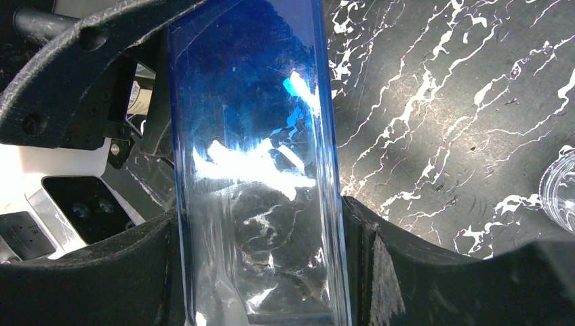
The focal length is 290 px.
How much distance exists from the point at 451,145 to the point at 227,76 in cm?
30.6

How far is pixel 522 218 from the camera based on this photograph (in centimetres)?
32.1

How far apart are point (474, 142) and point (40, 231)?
383 mm

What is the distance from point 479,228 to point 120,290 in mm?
380

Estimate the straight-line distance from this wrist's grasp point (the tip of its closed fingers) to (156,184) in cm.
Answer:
43.3

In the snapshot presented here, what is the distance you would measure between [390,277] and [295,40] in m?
0.099

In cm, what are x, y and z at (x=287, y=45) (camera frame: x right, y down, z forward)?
(0.0, -5.0, 12.3)

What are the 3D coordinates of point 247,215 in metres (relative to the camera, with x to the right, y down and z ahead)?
(-0.016, 0.019, 0.112)

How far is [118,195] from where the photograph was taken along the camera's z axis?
0.556 metres

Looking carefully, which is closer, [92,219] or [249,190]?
[249,190]

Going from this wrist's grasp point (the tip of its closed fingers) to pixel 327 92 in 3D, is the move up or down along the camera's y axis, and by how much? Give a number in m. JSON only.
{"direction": "up", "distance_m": 0.048}

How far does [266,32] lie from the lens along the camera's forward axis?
0.124 metres

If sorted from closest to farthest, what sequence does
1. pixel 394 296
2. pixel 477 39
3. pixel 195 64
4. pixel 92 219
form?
pixel 394 296 → pixel 195 64 → pixel 92 219 → pixel 477 39

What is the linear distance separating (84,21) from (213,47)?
4.6 cm

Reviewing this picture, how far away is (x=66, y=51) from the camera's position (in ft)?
0.296

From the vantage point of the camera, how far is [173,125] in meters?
0.121

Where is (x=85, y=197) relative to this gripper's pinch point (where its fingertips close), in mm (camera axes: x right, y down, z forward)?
(-102, -1, 9)

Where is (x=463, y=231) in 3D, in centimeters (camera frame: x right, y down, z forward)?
(20.7, 7.7, 34.5)

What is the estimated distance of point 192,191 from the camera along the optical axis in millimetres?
115

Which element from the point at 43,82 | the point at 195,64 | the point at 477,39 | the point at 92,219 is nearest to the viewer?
the point at 43,82

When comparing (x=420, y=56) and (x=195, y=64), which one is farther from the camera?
(x=420, y=56)

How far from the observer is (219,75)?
4.79 inches

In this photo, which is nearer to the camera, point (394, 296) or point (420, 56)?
point (394, 296)

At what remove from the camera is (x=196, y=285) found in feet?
0.358

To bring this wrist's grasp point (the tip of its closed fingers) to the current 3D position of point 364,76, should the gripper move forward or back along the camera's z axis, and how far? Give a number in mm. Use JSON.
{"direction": "forward", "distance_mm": 217}

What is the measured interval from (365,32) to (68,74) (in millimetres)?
340

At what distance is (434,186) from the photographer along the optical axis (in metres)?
0.351
